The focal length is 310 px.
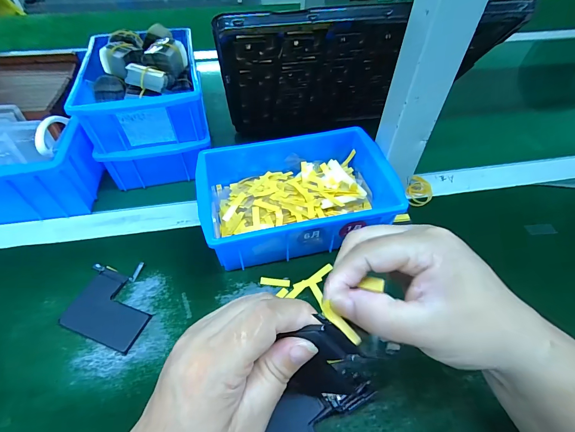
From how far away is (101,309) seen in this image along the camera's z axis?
11.65 inches

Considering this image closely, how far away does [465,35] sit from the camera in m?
0.25

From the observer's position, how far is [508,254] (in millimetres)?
371

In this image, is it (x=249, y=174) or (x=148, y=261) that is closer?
(x=148, y=261)

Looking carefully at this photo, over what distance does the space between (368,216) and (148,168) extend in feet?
0.89

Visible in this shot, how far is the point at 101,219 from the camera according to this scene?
1.231ft

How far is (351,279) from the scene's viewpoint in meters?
0.17

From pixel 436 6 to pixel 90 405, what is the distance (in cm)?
40.6

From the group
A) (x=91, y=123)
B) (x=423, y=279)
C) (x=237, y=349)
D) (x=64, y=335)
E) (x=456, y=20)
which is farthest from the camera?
(x=91, y=123)

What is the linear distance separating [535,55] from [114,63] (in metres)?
1.52

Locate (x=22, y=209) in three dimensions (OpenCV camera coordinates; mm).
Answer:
(-300, -8, 354)

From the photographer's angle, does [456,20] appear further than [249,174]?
No

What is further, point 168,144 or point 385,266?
point 168,144

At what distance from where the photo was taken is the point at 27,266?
0.33m

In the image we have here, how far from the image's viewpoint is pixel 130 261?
1.088 ft

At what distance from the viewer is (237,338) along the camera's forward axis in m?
0.14

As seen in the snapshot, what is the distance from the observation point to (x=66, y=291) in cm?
30.8

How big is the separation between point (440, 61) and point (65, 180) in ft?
1.26

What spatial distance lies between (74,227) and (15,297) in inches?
3.58

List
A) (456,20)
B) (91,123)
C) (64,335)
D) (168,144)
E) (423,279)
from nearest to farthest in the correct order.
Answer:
(423,279) → (456,20) → (64,335) → (91,123) → (168,144)

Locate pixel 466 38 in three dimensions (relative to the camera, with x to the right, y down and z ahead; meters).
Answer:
(0.144, -0.142, 0.251)

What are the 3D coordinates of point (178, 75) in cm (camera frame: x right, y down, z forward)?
(-13.4, -17.3, 38.6)
